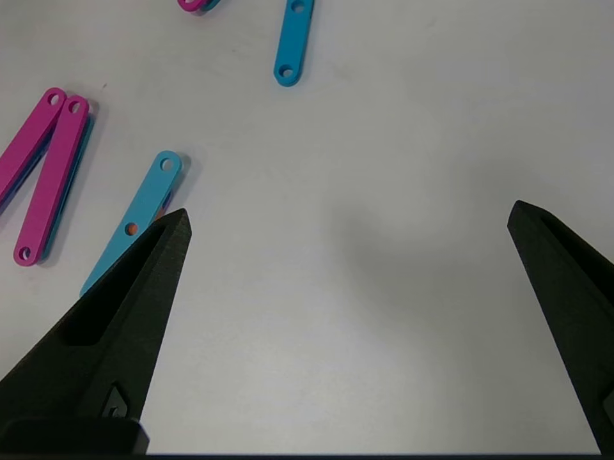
Along the viewing direction, how far away is the surface at 205,108? Give it in m. -> 0.302 m
Judge whether the surface at 233,298 lies more than 0.13 m away from the camera. Write 1 for yes and 0 for no. -> 1
What is the distance between the camera and the surface at 600,111? Give it in m. -> 0.252 m
What's the spatial distance between the surface at 600,111 and the surface at 205,108? Give it in m. -> 0.260 m
How far does the camera sit from the surface at 345,350? Give it in m. -> 0.253 m
Which is farther from the spot the photo was taken from, the surface at 490,393 or the surface at 99,212? -> the surface at 99,212
Range to the surface at 45,416? Give it in m. -> 0.064 m
